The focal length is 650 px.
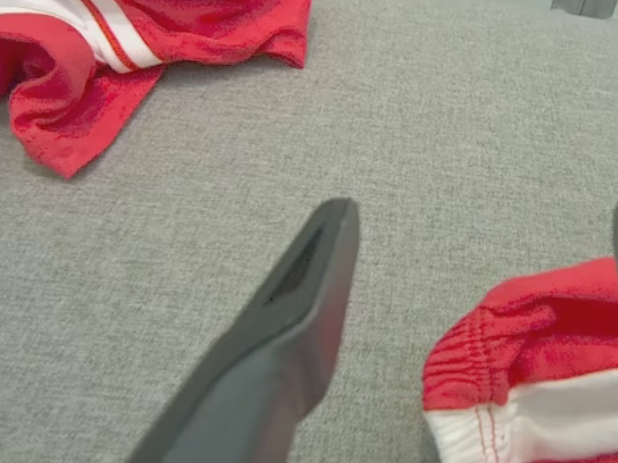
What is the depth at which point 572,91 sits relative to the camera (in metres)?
0.293

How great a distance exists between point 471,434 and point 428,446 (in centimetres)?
2.9

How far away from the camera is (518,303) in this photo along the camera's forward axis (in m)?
0.147

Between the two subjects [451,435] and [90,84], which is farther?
[90,84]

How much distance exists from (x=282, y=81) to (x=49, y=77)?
3.62 inches

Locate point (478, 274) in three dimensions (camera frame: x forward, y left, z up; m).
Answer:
(0.211, -0.056, -0.014)

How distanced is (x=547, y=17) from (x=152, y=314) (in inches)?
11.59

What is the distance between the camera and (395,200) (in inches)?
9.32

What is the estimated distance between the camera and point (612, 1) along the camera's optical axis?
65.2 centimetres

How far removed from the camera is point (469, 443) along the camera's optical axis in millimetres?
145

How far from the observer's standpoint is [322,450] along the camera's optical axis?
17.4cm

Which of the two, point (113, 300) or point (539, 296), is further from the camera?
point (113, 300)

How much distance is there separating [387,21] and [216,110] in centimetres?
12.3

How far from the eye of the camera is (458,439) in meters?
0.145

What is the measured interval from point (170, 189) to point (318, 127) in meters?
0.063

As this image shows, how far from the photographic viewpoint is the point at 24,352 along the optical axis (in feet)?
0.650

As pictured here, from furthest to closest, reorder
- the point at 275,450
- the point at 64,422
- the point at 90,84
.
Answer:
the point at 90,84, the point at 64,422, the point at 275,450

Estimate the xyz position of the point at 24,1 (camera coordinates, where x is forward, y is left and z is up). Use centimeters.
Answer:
(28.2, 11.1, 9.2)

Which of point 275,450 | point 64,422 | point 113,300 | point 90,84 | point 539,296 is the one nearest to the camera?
point 275,450

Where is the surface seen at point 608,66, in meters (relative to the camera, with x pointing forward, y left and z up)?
(0.317, -0.158, 0.088)

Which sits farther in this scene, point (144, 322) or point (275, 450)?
point (144, 322)

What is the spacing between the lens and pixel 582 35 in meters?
0.351

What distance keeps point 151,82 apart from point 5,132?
0.055 metres
